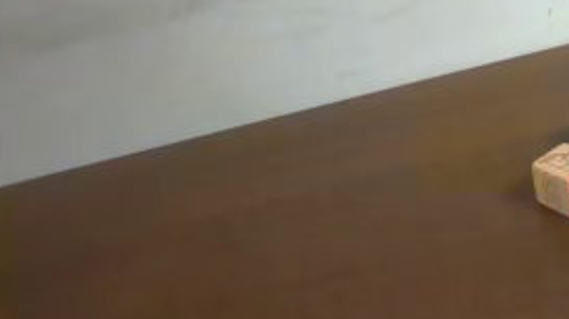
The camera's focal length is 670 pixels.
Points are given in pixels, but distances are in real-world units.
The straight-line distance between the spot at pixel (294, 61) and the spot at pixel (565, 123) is 10.1 inches.
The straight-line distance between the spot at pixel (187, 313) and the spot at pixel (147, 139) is 11.2 inches.
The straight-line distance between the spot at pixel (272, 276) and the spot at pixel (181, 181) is 7.6 inches.
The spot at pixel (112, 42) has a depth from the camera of 24.9 inches.
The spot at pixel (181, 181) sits 23.6 inches from the camera.
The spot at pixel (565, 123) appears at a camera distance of 18.5 inches.
